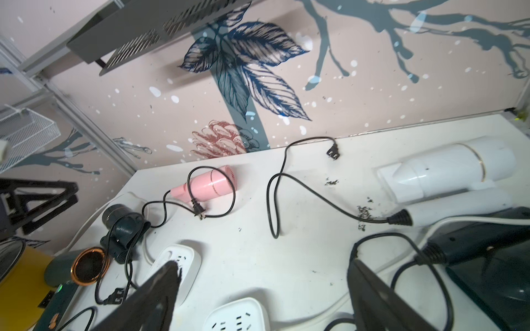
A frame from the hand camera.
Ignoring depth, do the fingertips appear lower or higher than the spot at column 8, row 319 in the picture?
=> Higher
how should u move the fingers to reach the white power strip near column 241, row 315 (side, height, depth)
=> 1 inch left, 8 inches down, 3 inches forward
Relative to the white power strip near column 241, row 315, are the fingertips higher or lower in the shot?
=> Higher
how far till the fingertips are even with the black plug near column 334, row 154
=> 13 inches
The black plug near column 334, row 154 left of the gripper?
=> No
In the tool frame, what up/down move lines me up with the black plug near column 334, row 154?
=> 4 inches down
